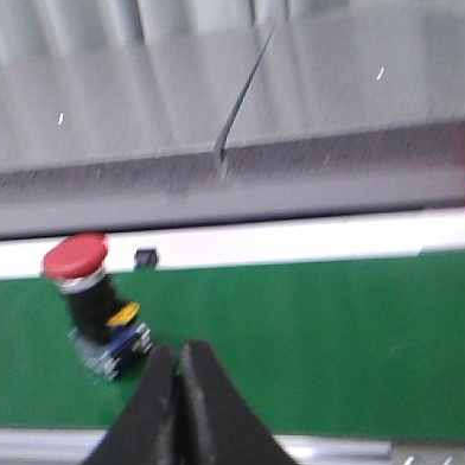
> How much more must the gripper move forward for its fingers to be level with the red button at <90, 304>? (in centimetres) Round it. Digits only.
18
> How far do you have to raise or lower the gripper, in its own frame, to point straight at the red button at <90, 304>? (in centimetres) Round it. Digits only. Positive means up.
-7
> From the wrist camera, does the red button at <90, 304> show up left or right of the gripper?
left
